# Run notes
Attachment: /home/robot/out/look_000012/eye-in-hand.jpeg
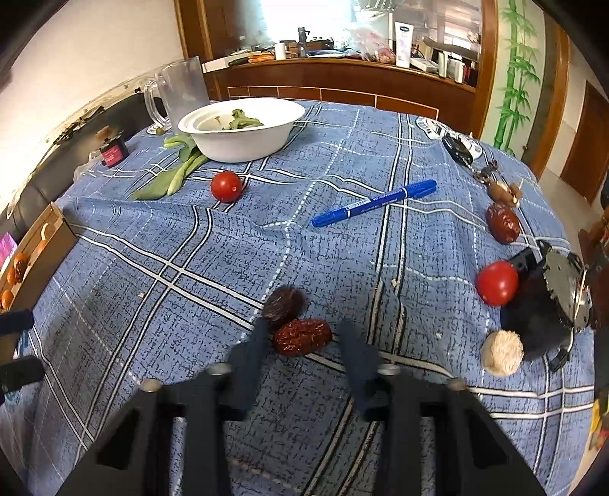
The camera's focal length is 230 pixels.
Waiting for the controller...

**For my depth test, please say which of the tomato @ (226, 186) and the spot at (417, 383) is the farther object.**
the tomato @ (226, 186)

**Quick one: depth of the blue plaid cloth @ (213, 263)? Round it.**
16 cm

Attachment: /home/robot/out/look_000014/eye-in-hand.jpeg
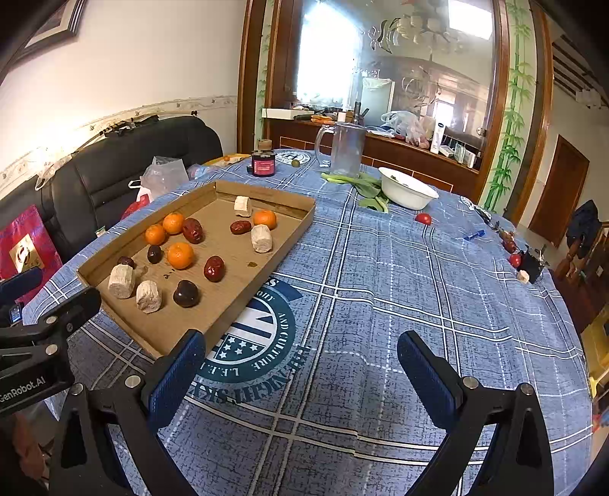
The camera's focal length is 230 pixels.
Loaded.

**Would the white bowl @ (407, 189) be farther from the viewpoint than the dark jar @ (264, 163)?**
no

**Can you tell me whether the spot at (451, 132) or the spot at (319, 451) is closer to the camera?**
the spot at (319, 451)

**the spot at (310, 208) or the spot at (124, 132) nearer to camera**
the spot at (310, 208)

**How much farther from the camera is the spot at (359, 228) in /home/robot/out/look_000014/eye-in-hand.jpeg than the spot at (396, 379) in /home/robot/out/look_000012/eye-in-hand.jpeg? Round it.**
30 cm

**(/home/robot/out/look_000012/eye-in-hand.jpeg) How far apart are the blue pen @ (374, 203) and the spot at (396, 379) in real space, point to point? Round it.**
15 cm

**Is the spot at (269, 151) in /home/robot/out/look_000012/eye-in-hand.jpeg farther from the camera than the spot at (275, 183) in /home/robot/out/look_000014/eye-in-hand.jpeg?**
no

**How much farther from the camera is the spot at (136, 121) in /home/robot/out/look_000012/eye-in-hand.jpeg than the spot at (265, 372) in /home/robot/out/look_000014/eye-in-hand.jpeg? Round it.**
69 cm

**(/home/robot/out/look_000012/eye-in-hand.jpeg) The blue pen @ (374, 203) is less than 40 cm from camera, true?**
yes

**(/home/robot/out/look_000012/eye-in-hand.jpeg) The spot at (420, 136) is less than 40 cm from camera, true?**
yes

